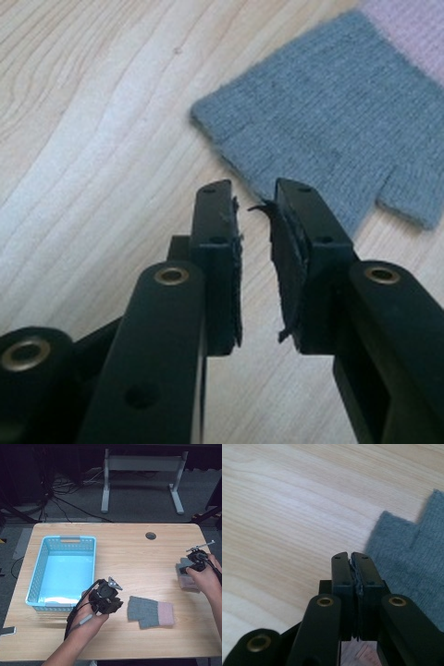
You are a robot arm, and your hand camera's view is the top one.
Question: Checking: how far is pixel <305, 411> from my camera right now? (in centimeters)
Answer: 15.4 cm

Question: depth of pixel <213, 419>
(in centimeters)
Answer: 15.0 cm

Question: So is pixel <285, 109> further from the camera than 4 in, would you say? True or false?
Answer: true

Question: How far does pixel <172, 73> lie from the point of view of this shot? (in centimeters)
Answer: 19.1 cm

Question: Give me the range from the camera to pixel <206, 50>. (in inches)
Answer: 7.7 in

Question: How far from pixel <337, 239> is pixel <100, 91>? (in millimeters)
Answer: 144 mm

